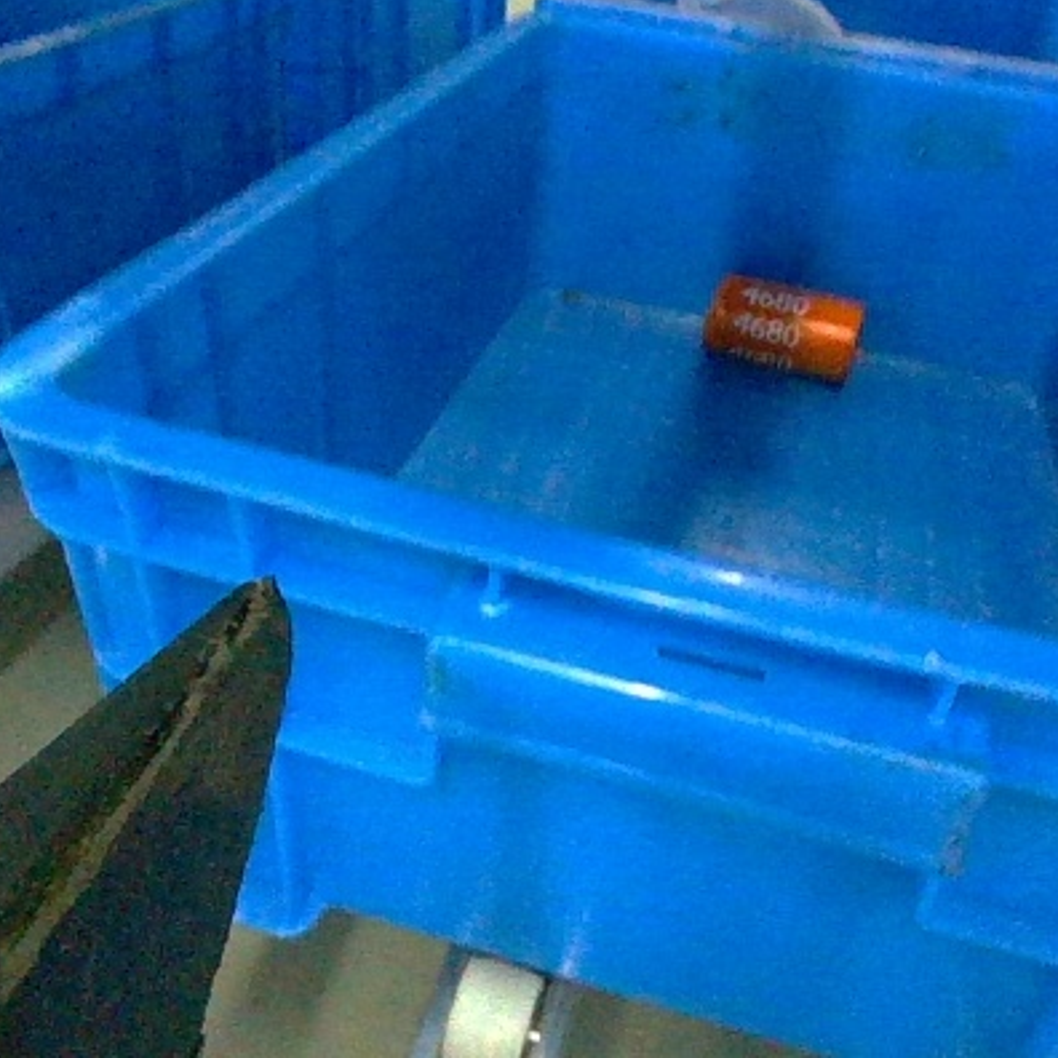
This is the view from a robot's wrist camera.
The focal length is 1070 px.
Find the true width of the orange cap at (773, 324).
4.4 cm
From the image, estimate how long the orange cap at (773, 324) really is.
7.8 cm
Depth estimate for the orange cap at (773, 324), please.
56.5 cm
